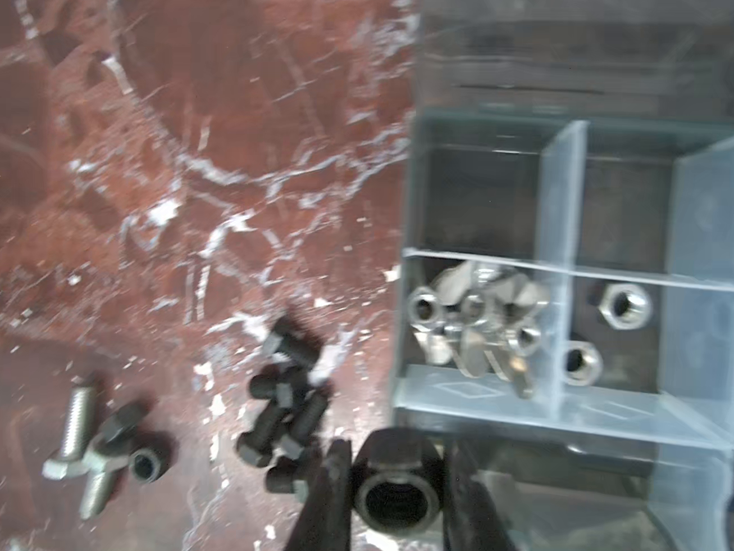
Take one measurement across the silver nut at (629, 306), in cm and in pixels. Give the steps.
Actual span: about 2.8 cm
Opposite edges: (598, 306), (652, 306)
Span in the image = 652 - 598 = 54 px
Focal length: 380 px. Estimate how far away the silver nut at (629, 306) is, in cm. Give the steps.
Depth = focal length * actual span / span in the image = 380 * 2.8 / 54 = 19.7 cm
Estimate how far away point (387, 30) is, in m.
0.23
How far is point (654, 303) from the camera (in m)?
0.21
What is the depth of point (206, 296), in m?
0.25
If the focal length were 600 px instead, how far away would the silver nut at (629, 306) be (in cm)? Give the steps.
Depth = focal length * actual span / span in the image = 600 * 2.8 / 54 = 31.1 cm
